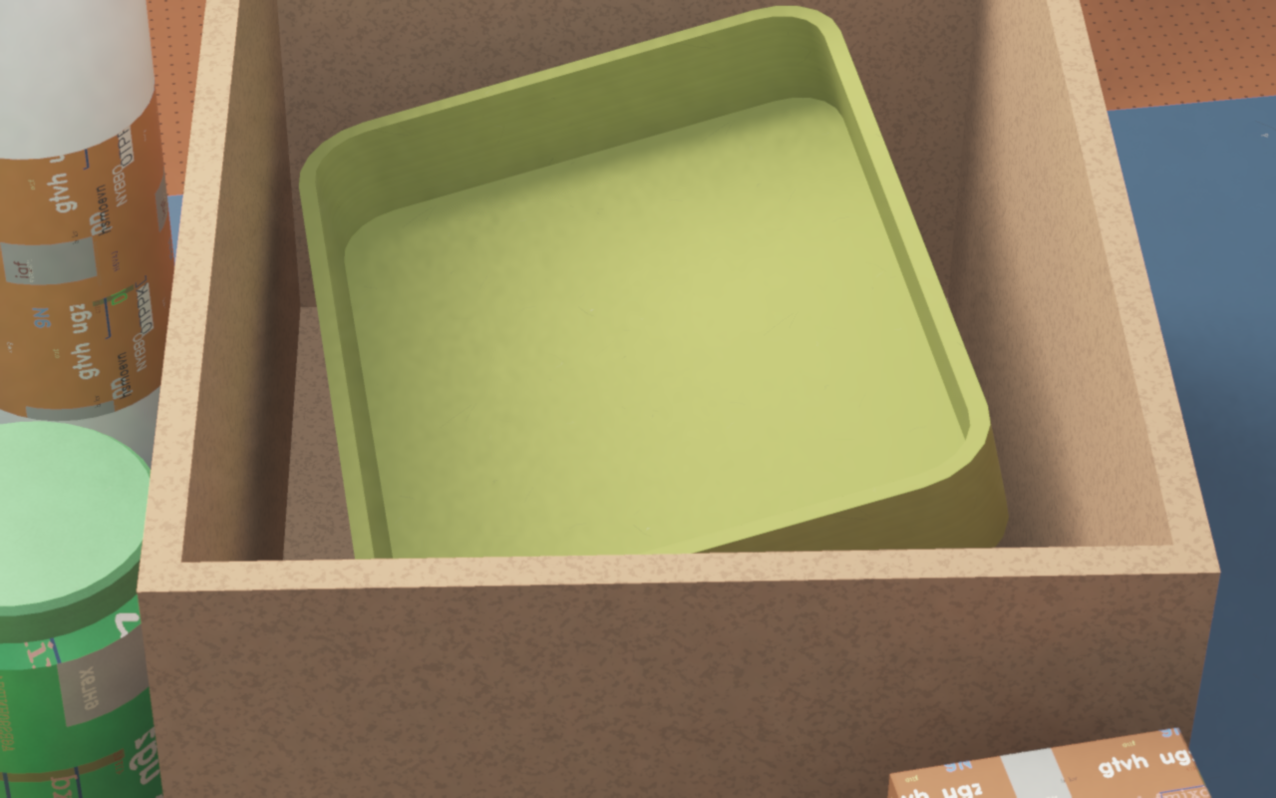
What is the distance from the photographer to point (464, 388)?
1.015m

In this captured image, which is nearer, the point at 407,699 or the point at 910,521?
the point at 407,699

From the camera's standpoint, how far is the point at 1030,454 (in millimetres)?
1001

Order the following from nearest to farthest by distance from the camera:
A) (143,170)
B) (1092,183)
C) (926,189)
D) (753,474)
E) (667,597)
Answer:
(667,597)
(1092,183)
(753,474)
(143,170)
(926,189)

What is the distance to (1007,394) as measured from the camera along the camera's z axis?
1047 millimetres

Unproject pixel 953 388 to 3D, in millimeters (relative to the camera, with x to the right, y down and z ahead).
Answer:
(92, -3, 937)

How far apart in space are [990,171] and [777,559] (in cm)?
33.6

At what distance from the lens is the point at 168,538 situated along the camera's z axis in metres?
0.777

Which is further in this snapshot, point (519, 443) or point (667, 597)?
point (519, 443)

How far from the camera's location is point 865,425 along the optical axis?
3.157 feet

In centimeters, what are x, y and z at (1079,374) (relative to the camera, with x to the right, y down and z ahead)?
(12.5, -0.7, 90.9)

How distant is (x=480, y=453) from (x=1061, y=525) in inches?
7.13

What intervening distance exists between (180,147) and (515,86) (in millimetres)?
1461

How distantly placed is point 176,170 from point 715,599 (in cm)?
175.5

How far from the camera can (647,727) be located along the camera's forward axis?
800 mm

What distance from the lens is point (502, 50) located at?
1112 mm

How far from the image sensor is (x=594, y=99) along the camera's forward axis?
1076mm

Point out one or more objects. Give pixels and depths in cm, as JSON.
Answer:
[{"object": "tray", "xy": [644, 314], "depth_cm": 102.2}]
